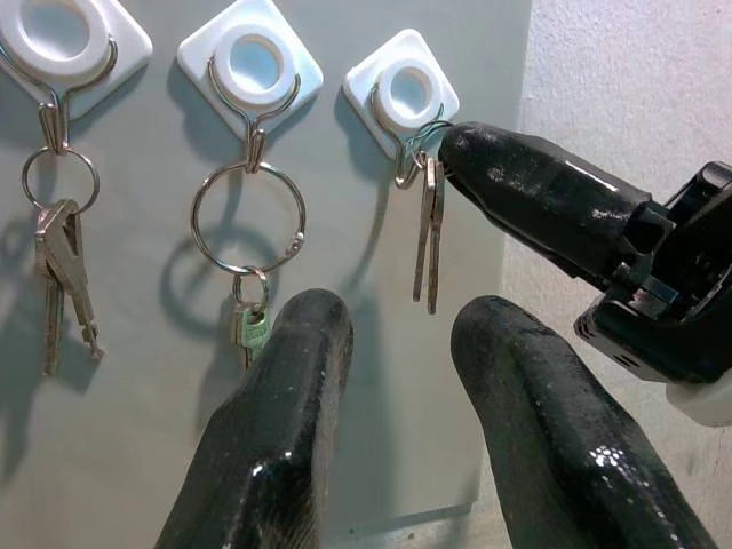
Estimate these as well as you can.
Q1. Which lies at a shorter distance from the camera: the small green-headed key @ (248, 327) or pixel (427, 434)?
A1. the small green-headed key @ (248, 327)

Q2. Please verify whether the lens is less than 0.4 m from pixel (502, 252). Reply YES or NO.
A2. YES

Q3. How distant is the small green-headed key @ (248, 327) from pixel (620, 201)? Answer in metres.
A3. around 0.133 m

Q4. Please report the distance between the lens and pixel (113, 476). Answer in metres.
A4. around 0.177 m

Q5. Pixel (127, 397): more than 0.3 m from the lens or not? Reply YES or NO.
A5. NO

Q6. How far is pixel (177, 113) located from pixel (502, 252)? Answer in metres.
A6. around 0.154 m

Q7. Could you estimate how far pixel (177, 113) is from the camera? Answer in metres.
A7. around 0.163 m

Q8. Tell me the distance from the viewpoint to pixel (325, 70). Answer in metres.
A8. around 0.179 m

